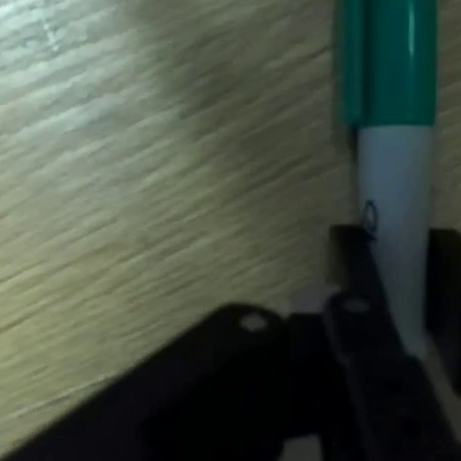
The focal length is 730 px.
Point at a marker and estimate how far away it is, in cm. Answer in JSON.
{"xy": [388, 28], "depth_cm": 16.6}
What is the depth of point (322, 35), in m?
0.20
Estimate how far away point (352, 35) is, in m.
0.17
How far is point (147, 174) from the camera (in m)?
0.19
